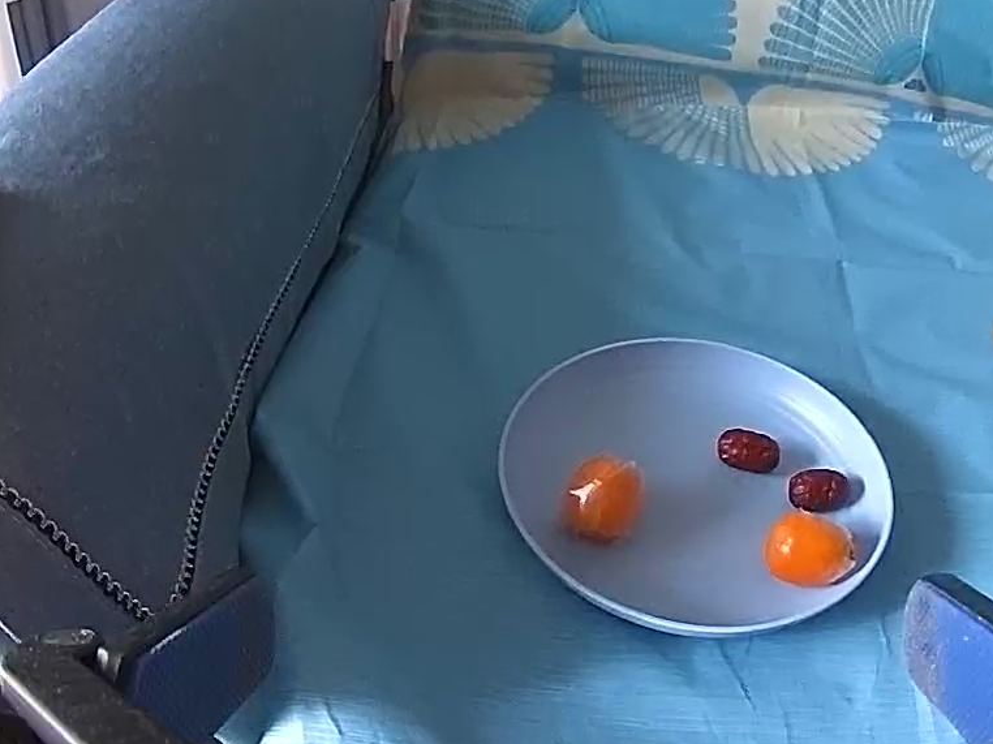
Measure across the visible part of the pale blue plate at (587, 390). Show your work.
Real span ~ 19.7 cm
Edge pixels: (508, 418), (881, 558)
Apparent span = sqrt((881 - 508)**2 + (558 - 418)**2) = 398 px
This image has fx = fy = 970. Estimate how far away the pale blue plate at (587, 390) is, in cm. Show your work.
Distance from the camera = focal length * real span / apparent span = 970 * 19.7 / 398 = 48.0 cm
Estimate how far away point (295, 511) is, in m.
0.45
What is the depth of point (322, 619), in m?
0.39
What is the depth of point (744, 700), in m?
0.40
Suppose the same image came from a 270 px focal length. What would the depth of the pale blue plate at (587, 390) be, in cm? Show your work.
Distance from the camera = focal length * real span / apparent span = 270 * 19.7 / 398 = 13.4 cm
